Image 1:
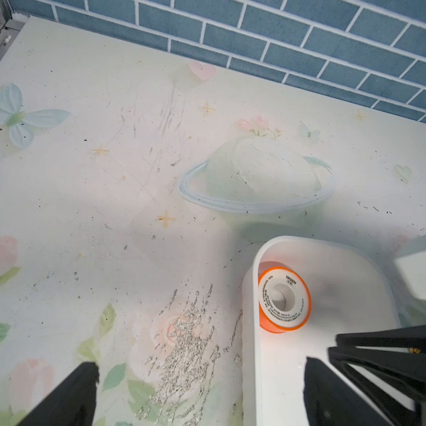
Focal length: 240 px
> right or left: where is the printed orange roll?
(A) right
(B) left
A
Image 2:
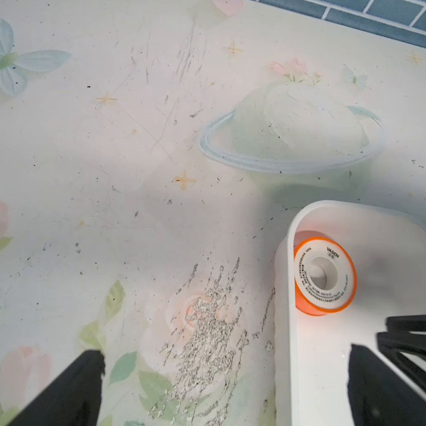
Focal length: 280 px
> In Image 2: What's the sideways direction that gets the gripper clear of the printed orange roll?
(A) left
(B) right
A
